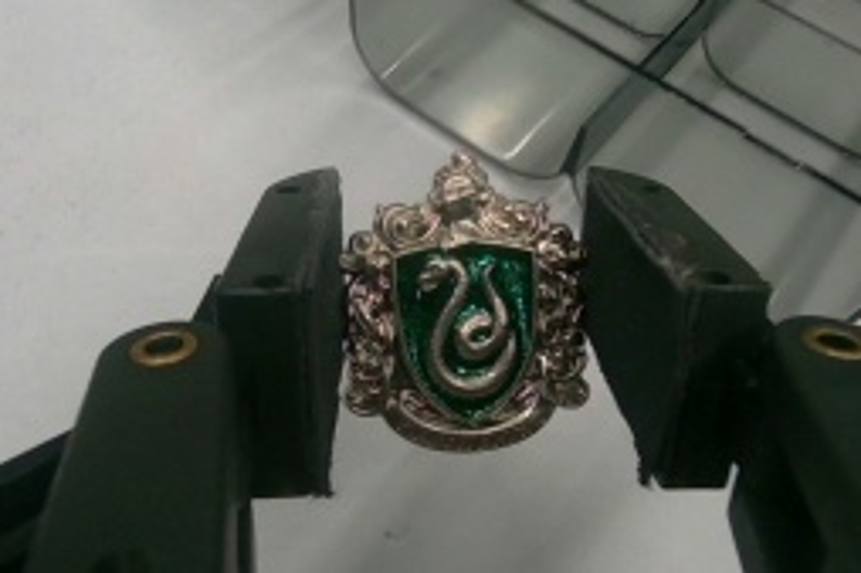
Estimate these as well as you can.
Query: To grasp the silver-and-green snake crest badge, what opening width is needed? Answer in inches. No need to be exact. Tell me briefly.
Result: 1 inch
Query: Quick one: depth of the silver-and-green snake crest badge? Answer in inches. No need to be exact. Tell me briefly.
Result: Around 4 inches.
